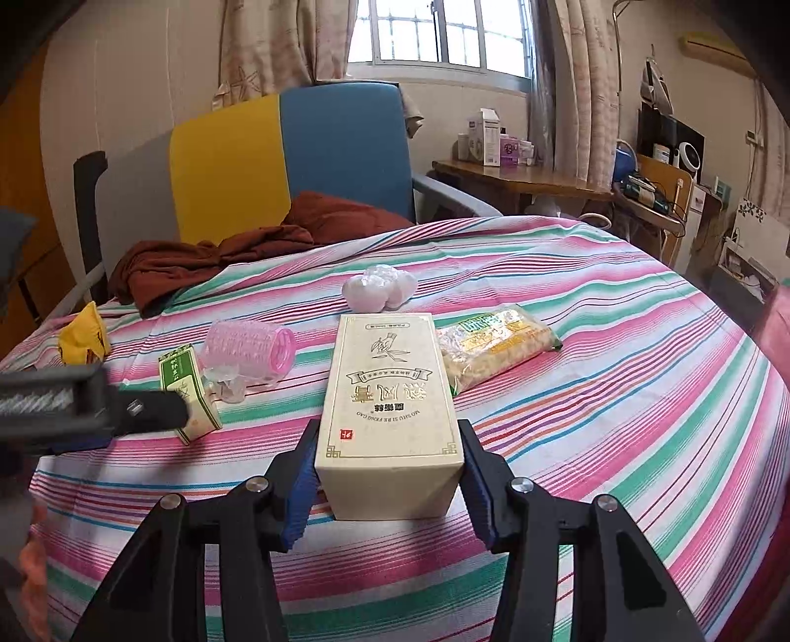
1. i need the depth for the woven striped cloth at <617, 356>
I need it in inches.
7.7 in.
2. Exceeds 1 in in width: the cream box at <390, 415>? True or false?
True.
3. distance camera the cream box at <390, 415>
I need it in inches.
4.3 in.
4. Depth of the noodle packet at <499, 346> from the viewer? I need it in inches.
7.4 in.
